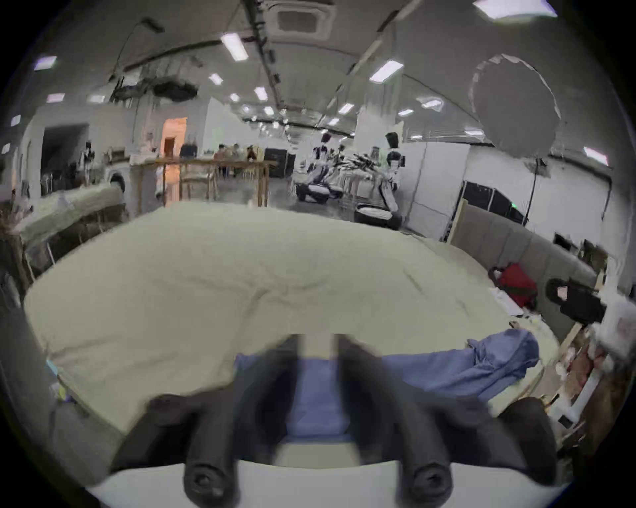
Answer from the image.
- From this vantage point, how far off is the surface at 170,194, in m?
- 2.94 m.
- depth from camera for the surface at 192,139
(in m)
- 4.77 m.
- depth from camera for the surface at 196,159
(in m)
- 1.43 m.
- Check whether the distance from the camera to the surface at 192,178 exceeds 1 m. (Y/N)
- Y.
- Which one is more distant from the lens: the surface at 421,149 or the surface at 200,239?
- The surface at 421,149.
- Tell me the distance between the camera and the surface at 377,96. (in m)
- 4.33 m.
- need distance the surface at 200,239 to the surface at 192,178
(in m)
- 2.58 m.
